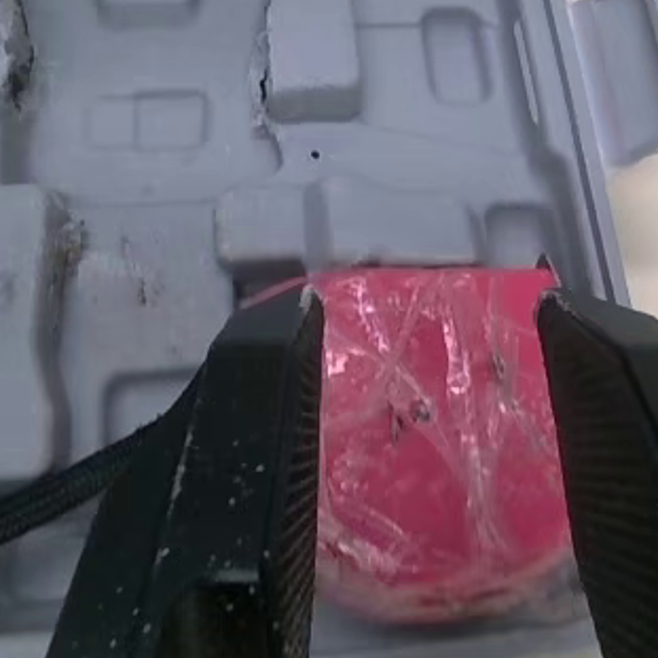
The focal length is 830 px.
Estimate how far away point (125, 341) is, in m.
0.15
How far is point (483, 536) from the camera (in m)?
0.13
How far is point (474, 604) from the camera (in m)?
0.13
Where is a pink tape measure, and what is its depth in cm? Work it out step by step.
Location: (445, 436)
Endpoints: (443, 270), (451, 621)
Size in the image = sqrt((451 - 443)**2 + (621 - 270)**2) = 351 px
Actual size ~ 5.7 cm
Distance from the camera = focal length * actual size / size in the image = 830 * 5.7 / 351 = 13.5 cm
